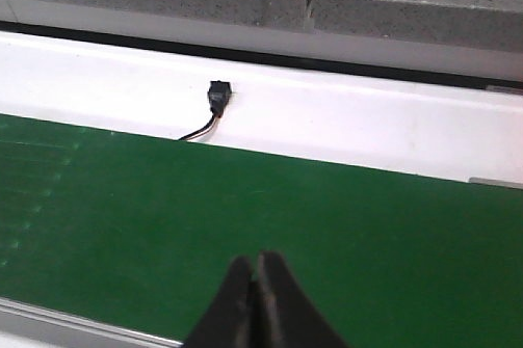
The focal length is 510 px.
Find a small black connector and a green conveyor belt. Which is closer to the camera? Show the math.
Small black connector: pixel (220, 89), depth ≈ 50.6 cm
Green conveyor belt: pixel (452, 282), depth ≈ 30.5 cm
Comparison: 30.5 < 50.6
Closer to the camera: green conveyor belt
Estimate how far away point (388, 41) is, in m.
0.49
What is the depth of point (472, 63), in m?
0.49
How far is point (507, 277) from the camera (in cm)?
30.3
